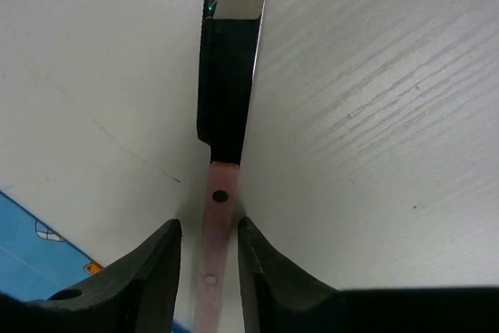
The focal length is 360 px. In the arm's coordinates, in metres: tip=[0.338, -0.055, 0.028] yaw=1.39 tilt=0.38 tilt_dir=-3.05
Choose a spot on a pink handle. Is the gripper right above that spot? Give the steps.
Pink handle: at (222, 176)
Going straight down, the gripper lands at: (208, 225)
Gap right in the picture ≈ 0.007 m
Gap up in the picture ≈ 0.026 m
Picture right, in the arm's axes = (cos(yaw), sin(yaw)) = (cos(1.39), sin(1.39)) = (0.180, 0.984)
Picture up, in the arm's axes = (-sin(yaw), cos(yaw)) = (-0.984, 0.180)
Move = gap right * picture right + gap up * picture up = 0.007 * (0.180, 0.984) + 0.026 * (-0.984, 0.180) = (-0.024, 0.012) m
Goal = tip + move = (0.338, -0.055) + (-0.024, 0.012) = (0.314, -0.043) m
Distance to move = sqrt((-0.024)^2 + 0.012^2) = 0.027 m
Lined up (within 0.02 m)? 0.027 >= 0.02, so no
